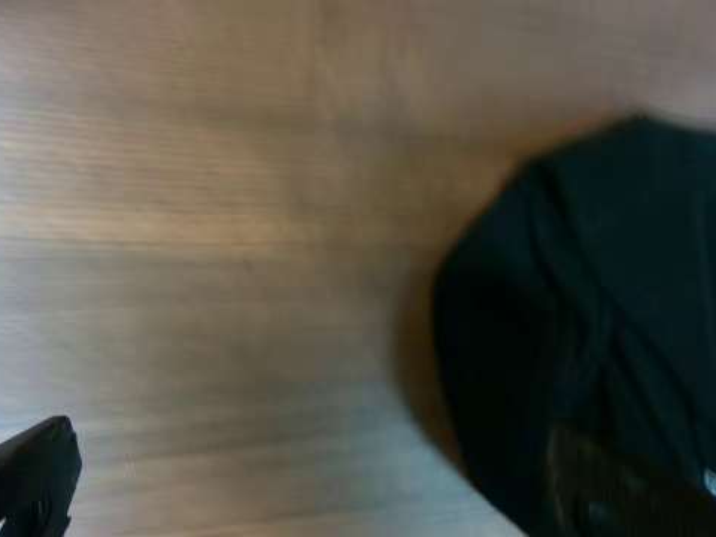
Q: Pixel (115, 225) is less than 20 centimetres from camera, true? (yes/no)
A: Yes.
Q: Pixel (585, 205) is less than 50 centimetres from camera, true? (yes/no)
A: Yes.
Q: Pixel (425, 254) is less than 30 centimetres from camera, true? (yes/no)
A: Yes.
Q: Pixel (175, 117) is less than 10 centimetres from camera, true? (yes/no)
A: No.
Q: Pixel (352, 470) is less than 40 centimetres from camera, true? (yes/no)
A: Yes.
